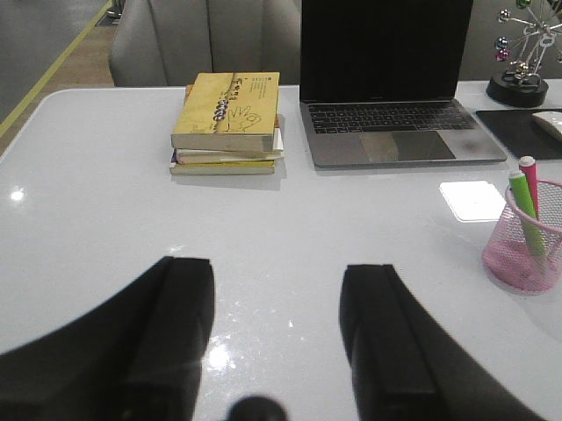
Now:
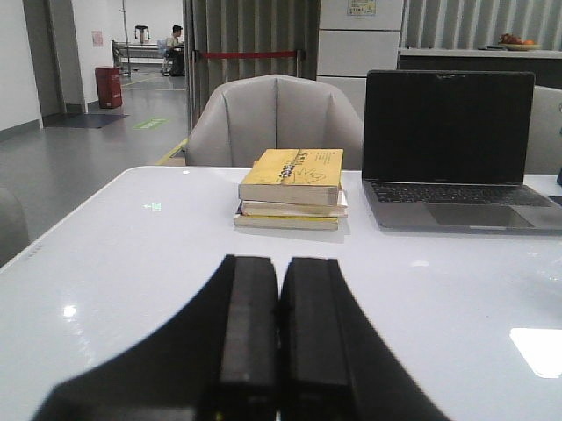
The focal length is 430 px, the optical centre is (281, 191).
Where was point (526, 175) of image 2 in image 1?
[459, 84]
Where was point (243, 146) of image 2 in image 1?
[174, 48]
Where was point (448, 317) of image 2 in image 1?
hidden
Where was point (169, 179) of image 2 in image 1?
[96, 108]
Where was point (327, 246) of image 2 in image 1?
[265, 196]
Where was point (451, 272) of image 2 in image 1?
[376, 219]
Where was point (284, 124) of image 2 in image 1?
[218, 21]
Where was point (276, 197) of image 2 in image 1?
[211, 145]
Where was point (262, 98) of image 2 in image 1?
out of view
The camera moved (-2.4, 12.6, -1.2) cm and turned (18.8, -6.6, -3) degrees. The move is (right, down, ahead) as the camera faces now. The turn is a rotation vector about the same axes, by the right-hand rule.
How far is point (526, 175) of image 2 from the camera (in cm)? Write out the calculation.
Same point in image 1: (459, 84)
Lens distortion: small
Without the rotation = (459, 84) rotated by (-18.8, 6.6, 3) degrees = (517, 237)
Shift in y = 237 − 175 = 62 px
Pixels from centre = 237 − 191 = 46 px
Depth = (focal length × move down − pixels from centre × move ahead) ÷ shift = (430 × 12.6 − 46 × (-1.2)) ÷ 62 = (5418 − (-55.2)) ÷ 62 = 5473.2 ÷ 62 = 88.3 cm
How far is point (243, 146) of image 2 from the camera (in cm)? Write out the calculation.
Same point in image 1: (174, 48)
Lens distortion: small
Without the rotation = (174, 48) rotated by (-18.8, 6.6, 3) degrees = (233, 192)
Shift in y = 192 − 146 = 46 px
Pixels from centre = 192 − 191 = 1 px
Depth = (focal length × move down − pixels from centre × move ahead) ÷ shift = (430 × 12.6 − 1 × (-1.2)) ÷ 46 = (5418 − (-1.2)) ÷ 46 = 5419.2 ÷ 46 = 117.8 cm
